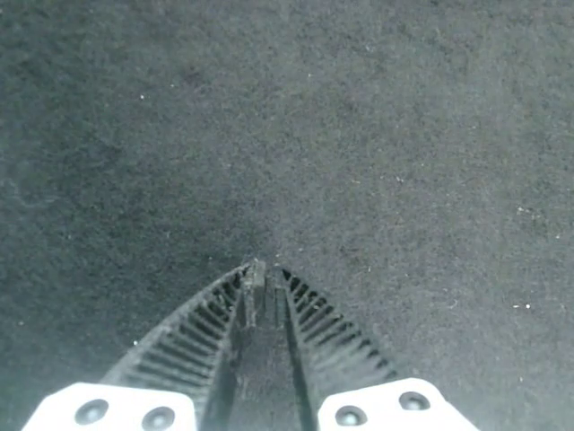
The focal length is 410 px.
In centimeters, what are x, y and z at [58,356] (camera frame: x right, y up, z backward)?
(-7.1, -4.6, -12.9)

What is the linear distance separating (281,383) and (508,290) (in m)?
0.08

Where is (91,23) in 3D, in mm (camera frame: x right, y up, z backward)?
(-65, 64, -140)

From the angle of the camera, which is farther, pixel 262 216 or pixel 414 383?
pixel 262 216

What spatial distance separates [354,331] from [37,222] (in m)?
0.11

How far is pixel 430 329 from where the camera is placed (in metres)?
0.14

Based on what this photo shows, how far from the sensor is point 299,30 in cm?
14.6

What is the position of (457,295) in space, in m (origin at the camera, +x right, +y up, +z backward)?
(0.060, -0.030, -0.141)

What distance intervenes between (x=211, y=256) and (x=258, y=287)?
2.6 cm

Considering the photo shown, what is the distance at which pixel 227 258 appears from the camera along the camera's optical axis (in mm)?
136

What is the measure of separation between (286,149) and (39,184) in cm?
8.2

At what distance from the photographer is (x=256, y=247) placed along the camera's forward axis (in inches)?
5.40

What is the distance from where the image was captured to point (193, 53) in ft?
0.47

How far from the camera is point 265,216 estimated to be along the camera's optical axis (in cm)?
13.8

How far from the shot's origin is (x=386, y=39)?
149mm

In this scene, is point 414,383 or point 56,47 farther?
point 56,47

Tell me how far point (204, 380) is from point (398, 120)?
108mm

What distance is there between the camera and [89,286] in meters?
0.13

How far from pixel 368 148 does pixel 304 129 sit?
0.02m

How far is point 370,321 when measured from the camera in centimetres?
13.8

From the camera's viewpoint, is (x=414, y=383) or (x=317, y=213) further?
(x=317, y=213)
